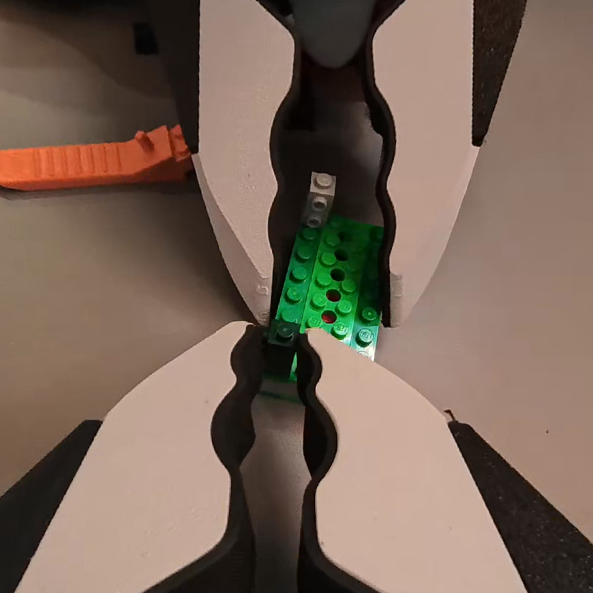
When the spot at (274, 53) and the spot at (53, 192) are compared by distance to the camera, the closer is the spot at (274, 53).
The depth at the spot at (98, 281) is 17.5 centimeters.
The distance between the lens and the spot at (413, 101) is 15.2 centimeters.
Measured from the camera, the spot at (274, 111) is 15.5 centimeters away.
Straight-line distance, the spot at (413, 101) to the spot at (274, 53): 4.0 centimeters.
The straight-line distance between the spot at (274, 111) and the spot at (53, 192) is 9.0 centimeters.
